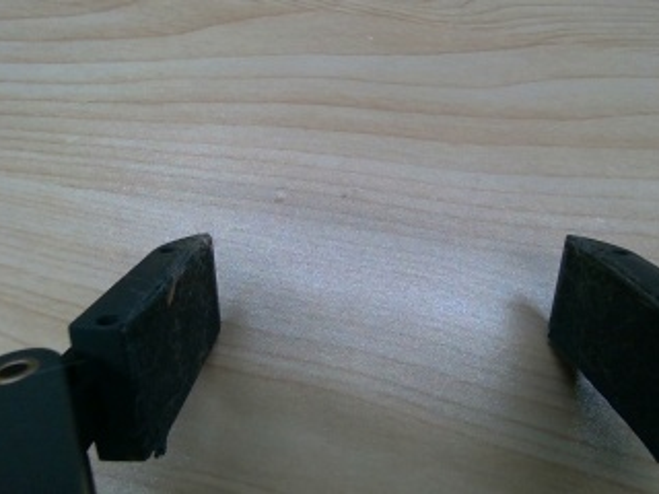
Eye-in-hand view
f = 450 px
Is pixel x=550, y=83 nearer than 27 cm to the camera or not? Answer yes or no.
Yes.
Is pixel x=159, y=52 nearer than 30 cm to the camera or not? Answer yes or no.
Yes.
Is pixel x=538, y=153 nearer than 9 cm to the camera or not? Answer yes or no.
No.
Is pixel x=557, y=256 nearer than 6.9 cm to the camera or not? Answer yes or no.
No.
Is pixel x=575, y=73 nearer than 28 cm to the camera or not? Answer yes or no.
Yes.
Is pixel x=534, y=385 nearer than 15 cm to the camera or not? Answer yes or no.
Yes.
